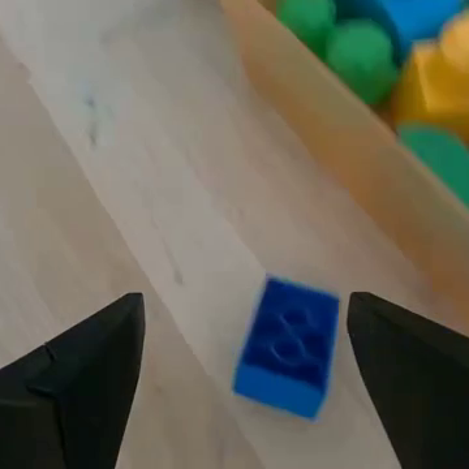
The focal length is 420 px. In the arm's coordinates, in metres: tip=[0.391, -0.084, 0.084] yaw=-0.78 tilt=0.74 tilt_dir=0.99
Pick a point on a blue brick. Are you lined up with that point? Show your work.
Blue brick: pixel (283, 371)
Going straight down, the gripper lands at: (258, 334)
Offset right in the image ≈ 0.008 m
Offset up in the image ≈ -0.014 m
Image right, in the arm's axes = (cos(yaw), sin(yaw)) = (cos(-0.78), sin(-0.78)) = (0.711, -0.703)
Image up, in the arm's axes = (-sin(yaw), cos(yaw)) = (0.703, 0.711)
Move = offset right · image right + offset up · image up = 0.008 · (0.711, -0.703) + (-0.014) · (0.703, 0.711) = (-0.004, -0.016) m
Target = tip + move = (0.391, -0.084) + (-0.004, -0.016) = (0.387, -0.100) m
Distance to move = √((-0.004)² + (-0.016)²) = 0.016 m
Lined up (within 0.02 m)? 0.016 < 0.02, so yes
